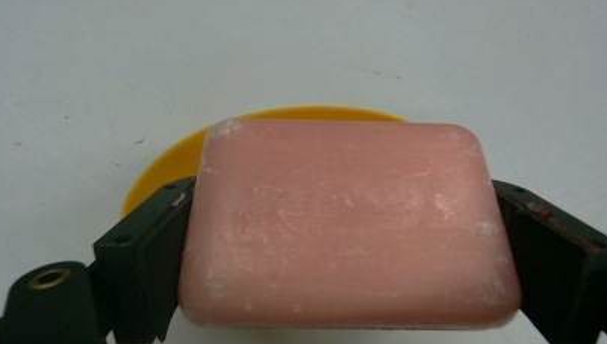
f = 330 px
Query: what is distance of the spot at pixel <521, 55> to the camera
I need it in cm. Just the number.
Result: 22.9
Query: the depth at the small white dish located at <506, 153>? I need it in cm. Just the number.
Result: Small white dish not visible
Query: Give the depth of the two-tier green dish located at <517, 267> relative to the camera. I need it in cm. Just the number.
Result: No two-tier green dish in this image
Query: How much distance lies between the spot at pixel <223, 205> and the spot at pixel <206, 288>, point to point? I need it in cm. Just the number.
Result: 1.8
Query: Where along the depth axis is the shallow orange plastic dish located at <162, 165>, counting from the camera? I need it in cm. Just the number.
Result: 11.8
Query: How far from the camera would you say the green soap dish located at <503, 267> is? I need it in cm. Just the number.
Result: Green soap dish not found
